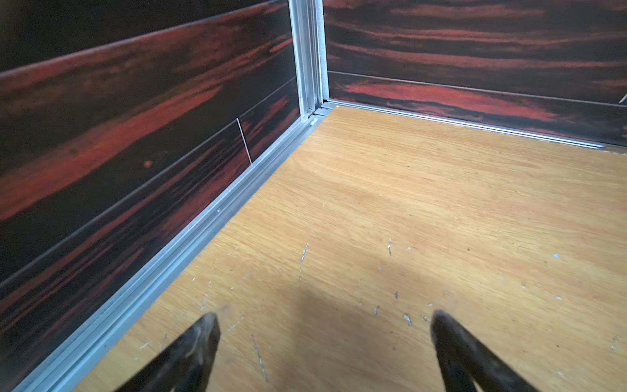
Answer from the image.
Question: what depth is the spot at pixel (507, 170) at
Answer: 289 mm

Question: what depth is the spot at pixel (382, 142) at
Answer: 351 mm

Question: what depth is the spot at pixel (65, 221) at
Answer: 186 mm

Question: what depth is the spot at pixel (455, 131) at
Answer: 362 mm

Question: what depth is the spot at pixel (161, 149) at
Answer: 240 mm

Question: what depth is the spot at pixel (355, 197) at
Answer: 273 mm

